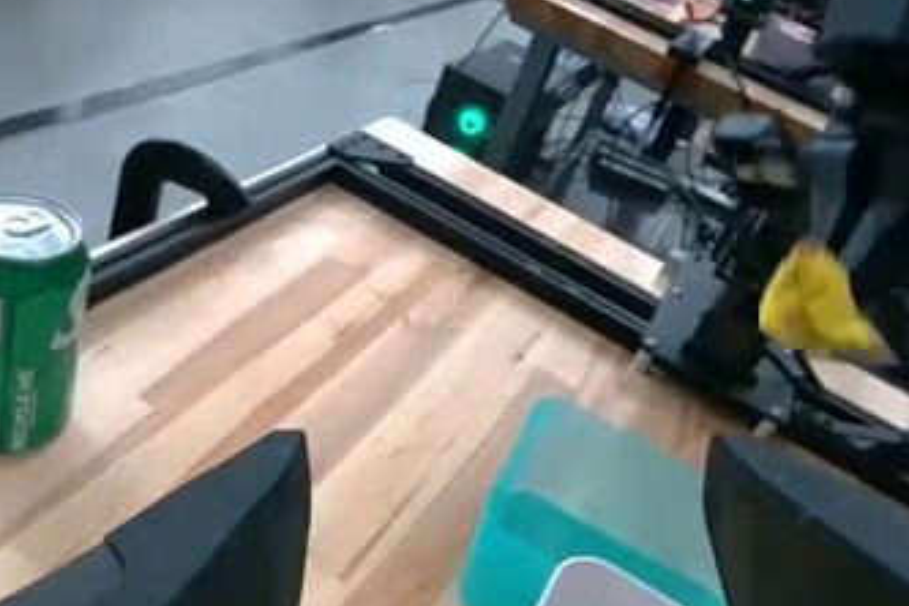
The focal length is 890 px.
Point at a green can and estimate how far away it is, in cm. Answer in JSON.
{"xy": [9, 260], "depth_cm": 37.2}
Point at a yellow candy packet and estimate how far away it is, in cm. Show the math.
Pixel: (809, 315)
Edge pixels: (822, 351), (825, 250)
Apparent size = sqrt((825 - 822)**2 + (351 - 250)**2) = 101 px
Physical size ~ 4.4 cm
Depth = focal length * physical size / apparent size = 890 * 4.4 / 101 = 38.8 cm
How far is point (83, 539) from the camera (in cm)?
42.0
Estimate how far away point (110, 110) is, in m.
2.59
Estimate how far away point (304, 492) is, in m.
0.10
